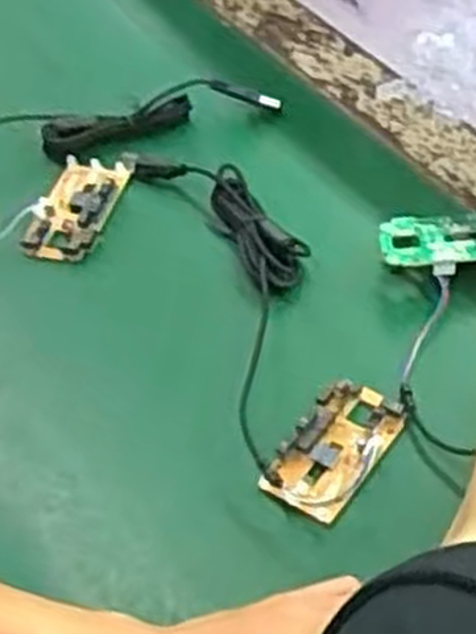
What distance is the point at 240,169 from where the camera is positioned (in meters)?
0.69

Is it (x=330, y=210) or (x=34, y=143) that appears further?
(x=34, y=143)

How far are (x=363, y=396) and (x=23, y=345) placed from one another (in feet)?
0.83

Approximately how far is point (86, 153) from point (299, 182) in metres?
0.15

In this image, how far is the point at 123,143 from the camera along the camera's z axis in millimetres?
716

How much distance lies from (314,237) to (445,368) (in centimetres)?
12.5

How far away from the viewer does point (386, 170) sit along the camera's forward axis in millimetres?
669

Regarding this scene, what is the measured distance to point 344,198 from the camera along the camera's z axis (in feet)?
2.16

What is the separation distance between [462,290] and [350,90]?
20.9 cm

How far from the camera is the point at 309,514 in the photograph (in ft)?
1.66

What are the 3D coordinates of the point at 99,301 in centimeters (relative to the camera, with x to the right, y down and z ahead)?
(-8.8, -1.0, 68.8)

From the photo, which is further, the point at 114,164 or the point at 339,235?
the point at 114,164

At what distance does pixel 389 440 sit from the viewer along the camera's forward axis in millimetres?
529

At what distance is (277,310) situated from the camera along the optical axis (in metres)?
0.61

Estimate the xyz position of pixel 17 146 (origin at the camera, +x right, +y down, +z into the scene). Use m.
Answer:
(-0.147, -0.114, 0.739)

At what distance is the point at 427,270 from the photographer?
593 millimetres

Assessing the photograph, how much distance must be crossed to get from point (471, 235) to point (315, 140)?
0.492ft

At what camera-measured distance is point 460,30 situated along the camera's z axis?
2.415ft

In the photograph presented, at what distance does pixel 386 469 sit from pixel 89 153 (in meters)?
0.32

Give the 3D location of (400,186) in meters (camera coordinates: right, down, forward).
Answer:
(0.102, -0.082, 0.654)
